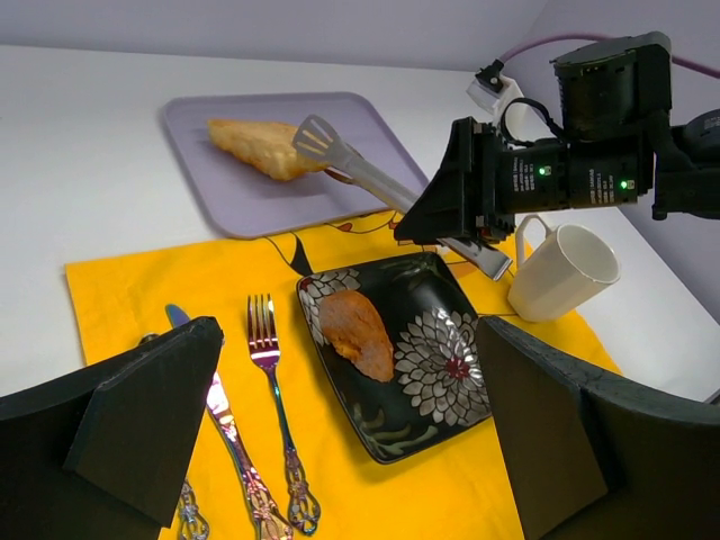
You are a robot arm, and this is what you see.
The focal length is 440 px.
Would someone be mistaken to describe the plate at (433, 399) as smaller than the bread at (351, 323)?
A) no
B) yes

B

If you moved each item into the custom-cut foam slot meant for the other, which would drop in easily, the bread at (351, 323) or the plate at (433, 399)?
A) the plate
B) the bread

B

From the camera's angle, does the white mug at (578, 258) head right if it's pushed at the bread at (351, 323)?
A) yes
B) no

B

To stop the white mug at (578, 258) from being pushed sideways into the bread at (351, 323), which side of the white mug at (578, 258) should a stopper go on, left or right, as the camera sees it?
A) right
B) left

B

